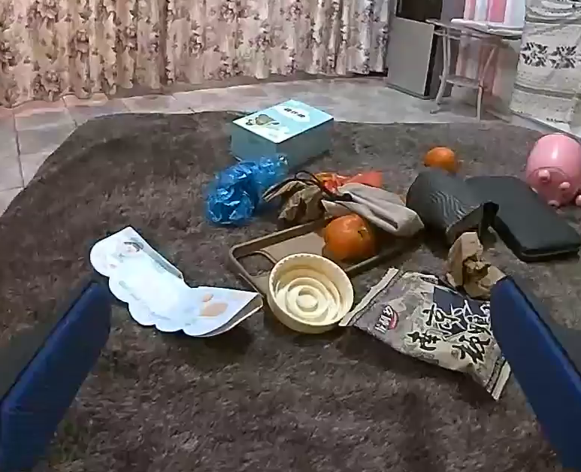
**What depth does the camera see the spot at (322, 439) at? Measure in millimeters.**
Roughly 244 mm.

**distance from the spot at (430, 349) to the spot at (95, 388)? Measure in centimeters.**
Roughly 20.7 cm.

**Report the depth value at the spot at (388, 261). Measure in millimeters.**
Roughly 395 mm.

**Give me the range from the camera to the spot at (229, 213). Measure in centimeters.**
Roughly 42.4 cm.

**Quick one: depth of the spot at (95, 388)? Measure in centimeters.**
Roughly 25.6 cm.

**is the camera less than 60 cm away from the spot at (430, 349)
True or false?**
True.

